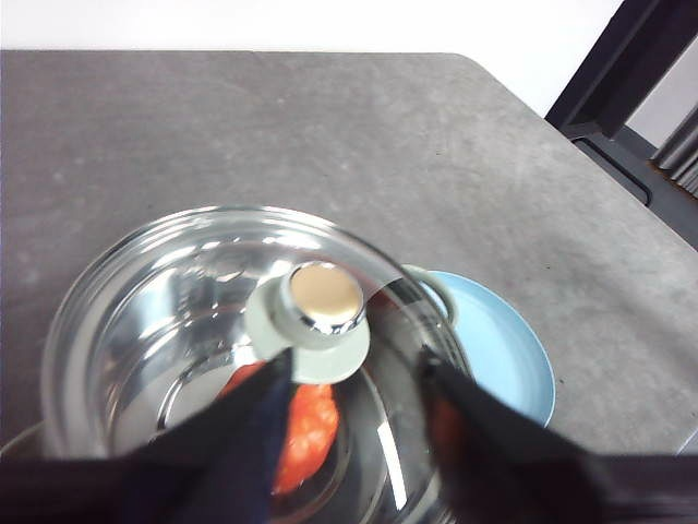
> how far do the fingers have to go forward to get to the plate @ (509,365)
The forward distance from the fingertips along the gripper's pointing direction to the plate is 34.5 cm.
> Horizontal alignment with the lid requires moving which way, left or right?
Measured against the claw, the lid lies left.
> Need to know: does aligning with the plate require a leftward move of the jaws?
no
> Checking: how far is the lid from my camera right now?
The picture puts the lid at a depth of 34.5 cm.
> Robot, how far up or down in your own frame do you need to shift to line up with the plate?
Aligning the fingers with the plate, as seen in the wrist camera, takes a vertical move of 21.7 cm down.
